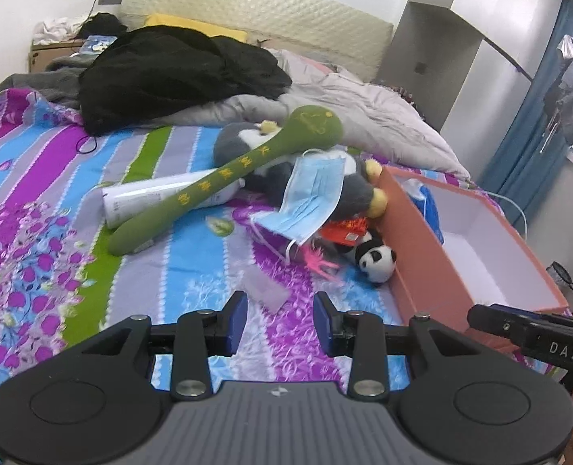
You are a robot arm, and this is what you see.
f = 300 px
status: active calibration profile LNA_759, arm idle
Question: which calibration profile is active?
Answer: LNA_759

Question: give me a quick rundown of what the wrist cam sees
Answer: A bright patterned blanket with blue, purple, green and grey stripes, holding a pile of plush toys, a long green item, a white cylinder and some cloth. A pinkish-brown open bin sits on the right, and a bed with grey bedding and a black garment is behind. Black gripper parts show along the bottom and right edge.

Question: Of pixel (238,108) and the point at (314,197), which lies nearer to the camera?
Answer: The point at (314,197).

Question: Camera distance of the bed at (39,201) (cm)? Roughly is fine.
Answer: ~35 centimetres.

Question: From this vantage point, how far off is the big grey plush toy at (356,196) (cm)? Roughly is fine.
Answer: ~48 centimetres.

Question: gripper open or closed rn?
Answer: open

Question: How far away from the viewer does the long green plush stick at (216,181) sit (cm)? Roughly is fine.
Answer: ~42 centimetres.

